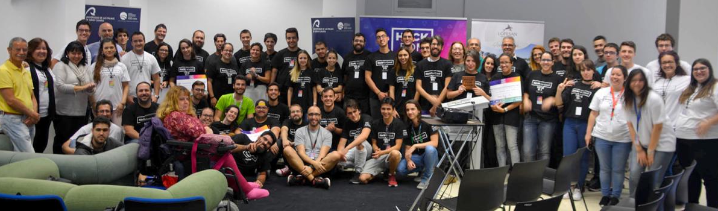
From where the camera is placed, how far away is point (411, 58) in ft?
21.8

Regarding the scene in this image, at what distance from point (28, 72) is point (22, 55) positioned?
0.81 ft

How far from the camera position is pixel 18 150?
480 cm

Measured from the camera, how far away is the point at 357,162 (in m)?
6.10

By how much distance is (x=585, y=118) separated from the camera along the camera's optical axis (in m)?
5.55

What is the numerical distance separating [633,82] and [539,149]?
158 centimetres

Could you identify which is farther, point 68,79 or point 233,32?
point 233,32

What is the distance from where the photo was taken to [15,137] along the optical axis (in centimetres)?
484

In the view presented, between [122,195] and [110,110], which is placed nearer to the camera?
[122,195]

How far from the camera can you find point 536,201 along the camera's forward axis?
9.70 ft

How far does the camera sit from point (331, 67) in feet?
22.8

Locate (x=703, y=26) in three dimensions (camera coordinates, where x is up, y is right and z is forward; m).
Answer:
(0.89, 3.90, 6.58)

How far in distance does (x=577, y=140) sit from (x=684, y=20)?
2.33m

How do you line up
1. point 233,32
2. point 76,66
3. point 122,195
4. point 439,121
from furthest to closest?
point 233,32
point 76,66
point 439,121
point 122,195

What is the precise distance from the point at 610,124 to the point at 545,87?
996mm

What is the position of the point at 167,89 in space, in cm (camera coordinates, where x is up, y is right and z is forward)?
(19, -231, 700)

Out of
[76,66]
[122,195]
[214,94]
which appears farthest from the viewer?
[214,94]

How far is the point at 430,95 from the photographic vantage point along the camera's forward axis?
6.45m

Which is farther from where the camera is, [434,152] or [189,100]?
[434,152]

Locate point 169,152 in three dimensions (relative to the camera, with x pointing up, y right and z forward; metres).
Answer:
(-0.34, -1.37, 4.19)

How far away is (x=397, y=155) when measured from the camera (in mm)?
5852

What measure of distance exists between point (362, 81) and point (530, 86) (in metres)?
1.95

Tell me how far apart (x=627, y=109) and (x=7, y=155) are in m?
4.51
